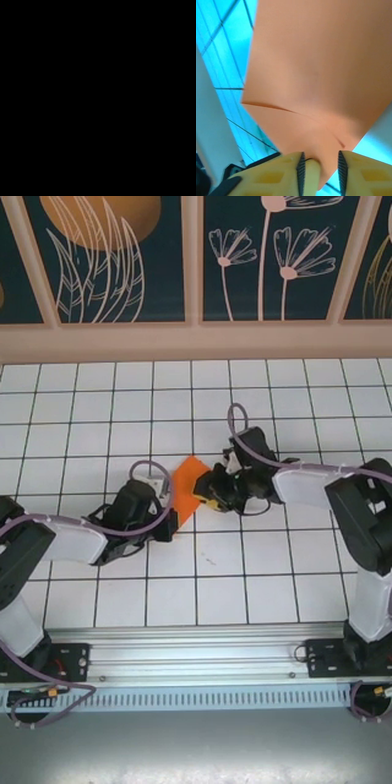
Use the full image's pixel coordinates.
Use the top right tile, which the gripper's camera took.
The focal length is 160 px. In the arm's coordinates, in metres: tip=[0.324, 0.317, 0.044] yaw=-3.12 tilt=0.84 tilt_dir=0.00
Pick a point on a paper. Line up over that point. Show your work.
Paper: at (343, 65)
Where the gripper would land: (353, 137)
Gap right in the image ≈ -0.010 m
Gap up in the image ≈ 0.048 m
Image right, in the arm's axes = (cos(yaw), sin(yaw)) = (cos(-3.12), sin(-3.12)) = (-1.000, -0.022)
Image up, in the arm's axes = (-sin(yaw), cos(yaw)) = (0.022, -1.000)
Move = gap right × image right + gap up × image up = -0.010 × (-1.000, -0.022) + 0.048 × (0.022, -1.000) = (0.011, -0.048) m
Target = tip + move = (0.324, 0.317) + (0.011, -0.048) = (0.335, 0.269) m
Distance to move = √(0.011² + (-0.048)²) = 0.049 m
Lined up already (within 0.02 m)? 0.049 ≥ 0.02, so no
